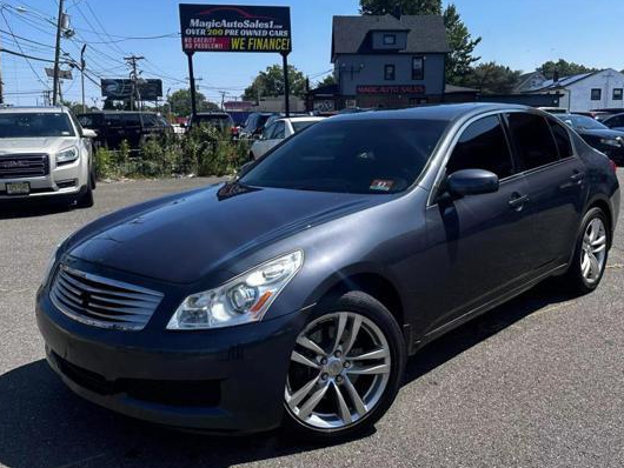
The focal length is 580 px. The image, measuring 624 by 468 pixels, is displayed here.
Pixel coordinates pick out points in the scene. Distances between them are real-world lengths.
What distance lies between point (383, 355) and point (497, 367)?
1.09 meters

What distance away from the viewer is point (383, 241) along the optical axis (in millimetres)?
3063

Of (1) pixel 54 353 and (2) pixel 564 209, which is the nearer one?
(1) pixel 54 353

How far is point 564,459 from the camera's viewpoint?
2745mm

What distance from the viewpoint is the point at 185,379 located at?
2.54 metres

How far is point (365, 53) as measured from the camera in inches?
1882

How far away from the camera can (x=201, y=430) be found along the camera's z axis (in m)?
2.59

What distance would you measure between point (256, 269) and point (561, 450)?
171cm

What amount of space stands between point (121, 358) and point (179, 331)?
0.97 feet

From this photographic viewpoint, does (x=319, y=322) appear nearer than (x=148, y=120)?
Yes

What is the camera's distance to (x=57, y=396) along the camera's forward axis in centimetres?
349

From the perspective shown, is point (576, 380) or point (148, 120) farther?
point (148, 120)

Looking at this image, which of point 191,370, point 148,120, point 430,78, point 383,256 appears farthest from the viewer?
point 430,78

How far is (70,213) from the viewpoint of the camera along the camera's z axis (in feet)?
32.3

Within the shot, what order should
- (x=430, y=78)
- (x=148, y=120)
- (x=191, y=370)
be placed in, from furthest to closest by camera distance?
(x=430, y=78) > (x=148, y=120) > (x=191, y=370)

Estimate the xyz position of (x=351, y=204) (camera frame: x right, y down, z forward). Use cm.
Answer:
(22, -17, 328)

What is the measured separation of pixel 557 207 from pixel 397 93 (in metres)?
46.1

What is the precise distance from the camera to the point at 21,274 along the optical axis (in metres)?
6.10

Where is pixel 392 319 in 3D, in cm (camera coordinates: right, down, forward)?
(42, 44, 303)

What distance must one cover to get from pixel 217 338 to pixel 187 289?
262 mm

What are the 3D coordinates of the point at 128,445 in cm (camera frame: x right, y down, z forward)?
(-91, 105, 298)

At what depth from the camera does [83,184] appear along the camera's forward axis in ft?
32.4

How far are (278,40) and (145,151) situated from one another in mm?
10332
